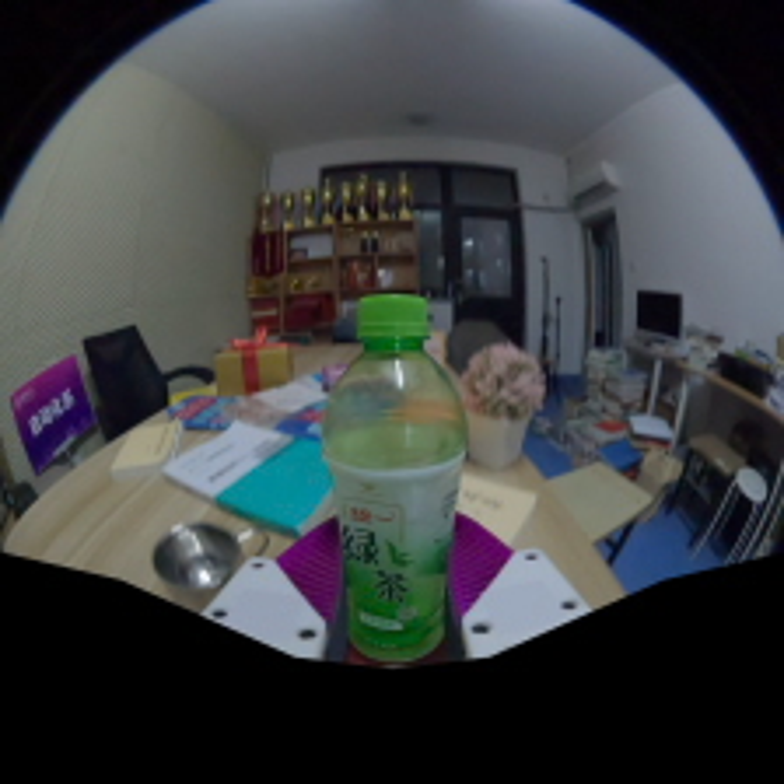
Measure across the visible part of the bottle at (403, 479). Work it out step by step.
Actual size ≈ 4.3 cm
Opposite edges: (334, 479), (460, 479)
Size in the image = 460 − 334 = 126 px
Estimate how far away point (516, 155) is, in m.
2.446
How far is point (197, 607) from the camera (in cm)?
14.3
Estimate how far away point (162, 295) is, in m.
1.543
